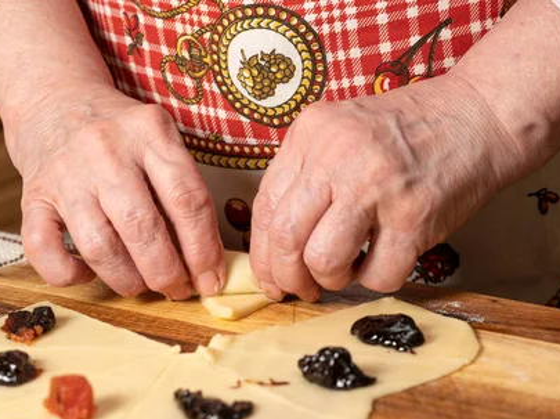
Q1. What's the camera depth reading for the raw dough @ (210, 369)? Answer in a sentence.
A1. The picture puts the raw dough @ (210, 369) at a depth of 89.3 centimetres.

